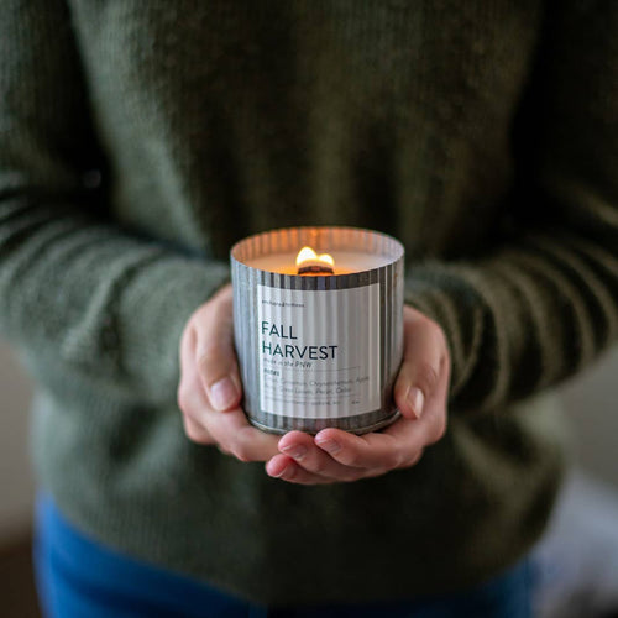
From this photo, how wide is the white label @ <319, 351> (mm)? Answer in a sentence.
Answer:
My estimate is 59 mm.
Is the metal candle tin more than 100 mm wide, edge to edge?
Answer:
no
how long is the thing, the candle rim
Report lengths in mm. Tell me briefly.
Answer:
About 85 mm.
How far would I have to move to get from the candle rim @ <318, 234> to the metal candle tin @ <318, 329> in a straight line (mm)? Tell me briefly.
Answer:
Just about 70 mm.
